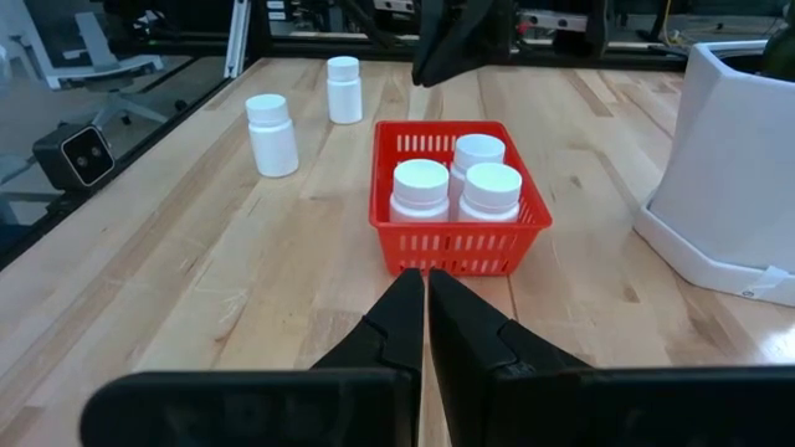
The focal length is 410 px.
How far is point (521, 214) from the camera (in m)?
0.27
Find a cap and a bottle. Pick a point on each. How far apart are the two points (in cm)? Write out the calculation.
Cap: pixel (266, 106), depth ≈ 35.7 cm
Bottle: pixel (271, 132), depth ≈ 36.5 cm
Difference across the image ≈ 2.1 cm
Depth difference = 36.5 − 35.7 = 0.8 cm
Straight-line distance = √(difference across the image² + depth difference²) = √(2.1² + 0.8²) = 2.2 cm
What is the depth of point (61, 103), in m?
2.33
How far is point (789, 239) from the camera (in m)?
0.24
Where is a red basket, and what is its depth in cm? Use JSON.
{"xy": [470, 248], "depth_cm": 25.9}
